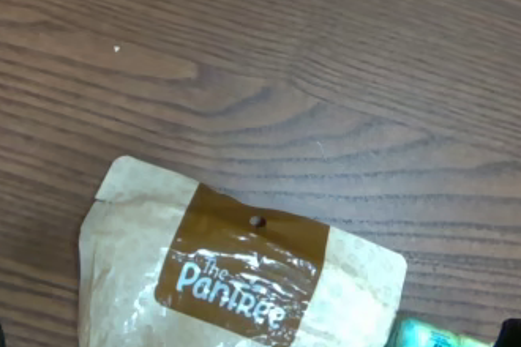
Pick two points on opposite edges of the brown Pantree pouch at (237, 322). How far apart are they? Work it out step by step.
True span: about 14.2 cm
Endpoints: (80, 298), (384, 345)
Span in pixels = sqrt((384 - 80)^2 + (345 - 298)^2) = 308 px
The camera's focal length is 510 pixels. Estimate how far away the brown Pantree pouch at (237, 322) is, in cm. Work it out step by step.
Distance = focal length * true span / span in pixels = 510 * 14.2 / 308 = 23.5 cm
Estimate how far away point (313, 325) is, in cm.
23.7
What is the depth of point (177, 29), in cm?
27.5
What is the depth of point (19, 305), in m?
0.245
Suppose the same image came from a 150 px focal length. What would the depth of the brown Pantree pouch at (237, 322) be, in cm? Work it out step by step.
Distance = focal length * true span / span in pixels = 150 * 14.2 / 308 = 6.9 cm
